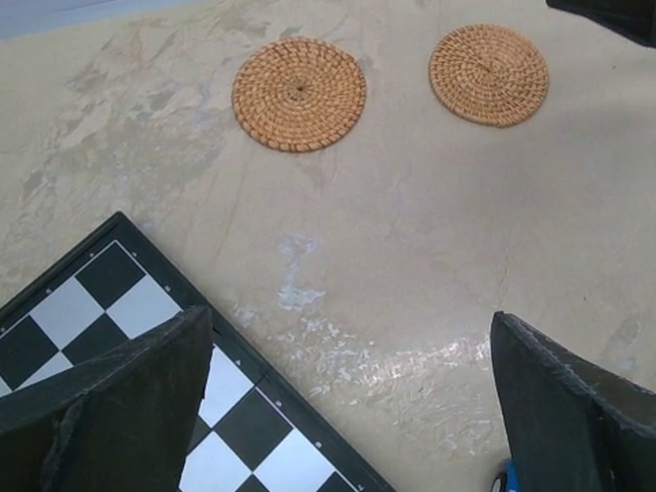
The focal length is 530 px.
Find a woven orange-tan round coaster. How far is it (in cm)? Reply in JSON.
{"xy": [487, 71], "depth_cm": 44.0}
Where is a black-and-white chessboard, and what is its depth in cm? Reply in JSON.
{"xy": [276, 484], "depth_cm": 31.6}
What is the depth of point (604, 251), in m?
0.40
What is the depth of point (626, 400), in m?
0.09
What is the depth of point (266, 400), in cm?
33.3
